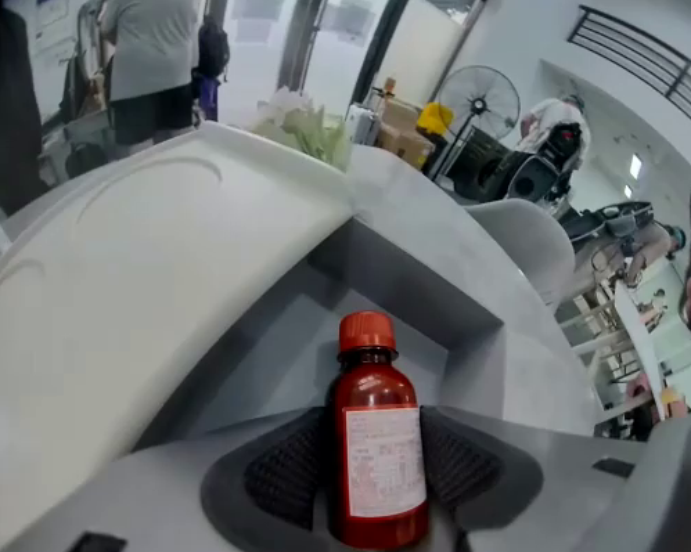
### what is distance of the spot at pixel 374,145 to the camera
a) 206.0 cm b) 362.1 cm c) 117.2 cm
a

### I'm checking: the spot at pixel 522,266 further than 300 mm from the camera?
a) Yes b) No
a

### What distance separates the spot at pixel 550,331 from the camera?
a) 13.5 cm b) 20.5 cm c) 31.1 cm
b

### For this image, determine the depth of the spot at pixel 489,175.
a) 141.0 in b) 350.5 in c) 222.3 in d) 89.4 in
d

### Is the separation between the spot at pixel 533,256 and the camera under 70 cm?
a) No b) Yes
b

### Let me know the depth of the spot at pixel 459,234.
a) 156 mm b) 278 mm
b

